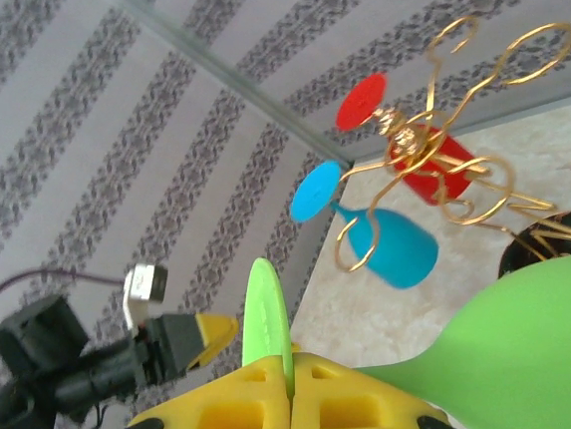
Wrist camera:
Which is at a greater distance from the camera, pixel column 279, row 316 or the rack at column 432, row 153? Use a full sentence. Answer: Of pixel column 279, row 316 and the rack at column 432, row 153, the one with the larger depth is the rack at column 432, row 153.
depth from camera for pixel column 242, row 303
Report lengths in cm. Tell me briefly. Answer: Pixel column 242, row 303 is at a depth of 90.5cm.
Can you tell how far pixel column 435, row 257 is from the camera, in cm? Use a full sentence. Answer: The range from the camera to pixel column 435, row 257 is 46.2cm.
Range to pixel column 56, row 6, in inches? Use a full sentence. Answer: Along the camera's viewing axis, pixel column 56, row 6 is 29.6in out.
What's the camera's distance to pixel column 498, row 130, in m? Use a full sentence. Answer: The camera sees pixel column 498, row 130 at a depth of 0.677m.
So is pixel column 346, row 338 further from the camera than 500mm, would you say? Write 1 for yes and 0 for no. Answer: 1
